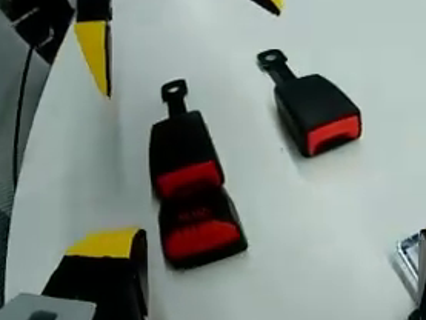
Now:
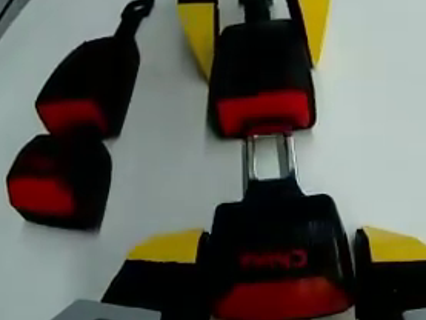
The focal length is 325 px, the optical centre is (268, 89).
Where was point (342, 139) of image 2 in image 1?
[376, 141]
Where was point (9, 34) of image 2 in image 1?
[34, 131]
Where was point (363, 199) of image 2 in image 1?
[405, 169]
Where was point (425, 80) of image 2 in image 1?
[409, 93]
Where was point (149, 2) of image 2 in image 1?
[181, 82]
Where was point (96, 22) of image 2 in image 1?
[133, 106]
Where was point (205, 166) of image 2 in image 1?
[301, 183]
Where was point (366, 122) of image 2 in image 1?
[386, 127]
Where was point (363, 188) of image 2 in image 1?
[402, 164]
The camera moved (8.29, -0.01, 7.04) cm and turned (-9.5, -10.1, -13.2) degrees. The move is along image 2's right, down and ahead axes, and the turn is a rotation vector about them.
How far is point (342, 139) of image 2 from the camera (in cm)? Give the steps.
In image 1: (376, 141)
Lens distortion: too large to triangulate
Depth ≈ 16.2 cm
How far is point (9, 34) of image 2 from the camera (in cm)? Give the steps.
In image 1: (34, 131)
Lens distortion: too large to triangulate
Depth ≈ 28.8 cm
